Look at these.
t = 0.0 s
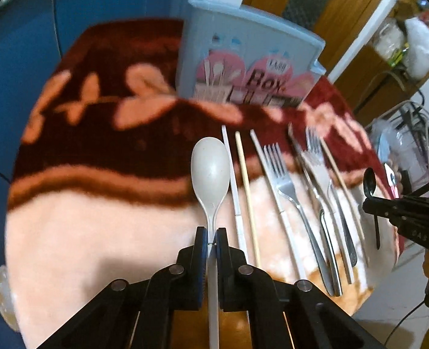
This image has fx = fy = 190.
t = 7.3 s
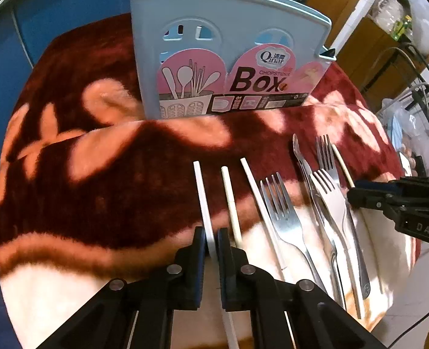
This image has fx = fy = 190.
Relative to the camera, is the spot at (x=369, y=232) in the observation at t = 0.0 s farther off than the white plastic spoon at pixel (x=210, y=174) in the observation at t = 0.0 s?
yes
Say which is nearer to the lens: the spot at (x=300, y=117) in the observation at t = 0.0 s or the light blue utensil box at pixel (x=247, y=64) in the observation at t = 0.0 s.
light blue utensil box at pixel (x=247, y=64) in the observation at t = 0.0 s
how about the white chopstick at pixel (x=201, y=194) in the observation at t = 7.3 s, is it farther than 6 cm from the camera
yes
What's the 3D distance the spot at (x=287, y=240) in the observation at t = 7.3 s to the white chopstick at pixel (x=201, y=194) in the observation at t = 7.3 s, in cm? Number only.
7.2
